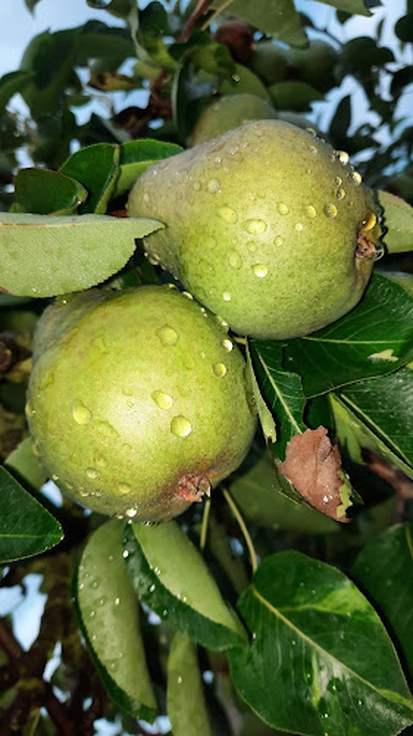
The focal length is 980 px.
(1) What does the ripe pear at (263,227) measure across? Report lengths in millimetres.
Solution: 63
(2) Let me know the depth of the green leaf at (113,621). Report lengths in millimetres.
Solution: 360
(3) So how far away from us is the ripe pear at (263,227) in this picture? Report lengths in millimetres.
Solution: 298
